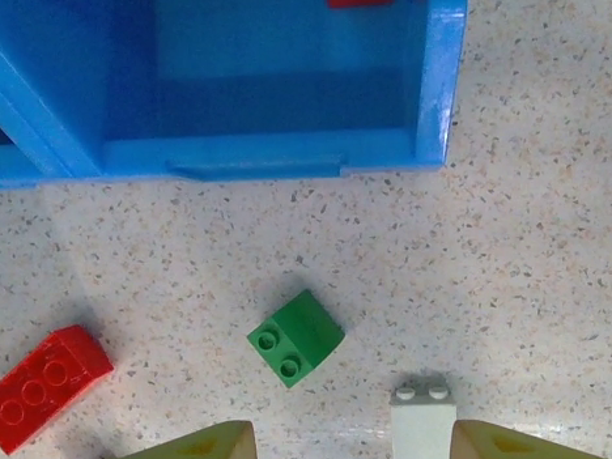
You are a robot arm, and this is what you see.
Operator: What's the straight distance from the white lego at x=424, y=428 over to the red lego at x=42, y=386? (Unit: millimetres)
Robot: Roughly 191 mm.
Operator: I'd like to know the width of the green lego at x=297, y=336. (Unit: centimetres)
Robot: Roughly 4.0 cm.
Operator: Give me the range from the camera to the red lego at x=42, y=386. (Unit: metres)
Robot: Roughly 0.254 m.
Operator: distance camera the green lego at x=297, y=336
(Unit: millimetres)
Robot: Roughly 237 mm.
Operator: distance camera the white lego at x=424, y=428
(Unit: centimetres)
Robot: Roughly 24.5 cm.
